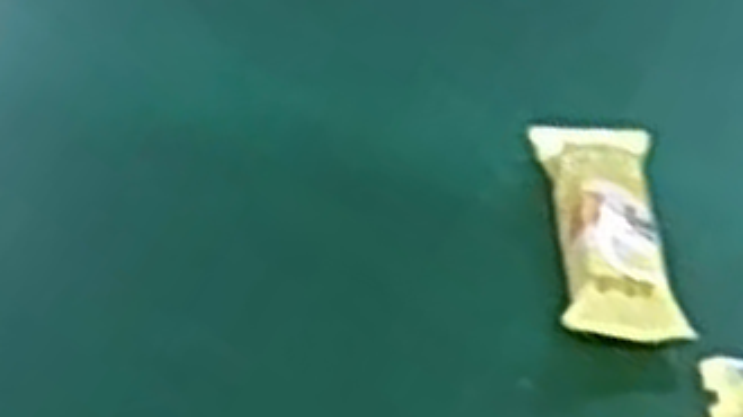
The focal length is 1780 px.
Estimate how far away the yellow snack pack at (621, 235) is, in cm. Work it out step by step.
Edge pixels: (592, 127), (630, 343)
Physical span ≈ 9.6 cm
Span in the image = √((630 - 592)² + (343 - 127)²) = 219 px
Distance from the camera = focal length × physical span / span in the image = 1780 × 9.6 / 219 = 78.0 cm
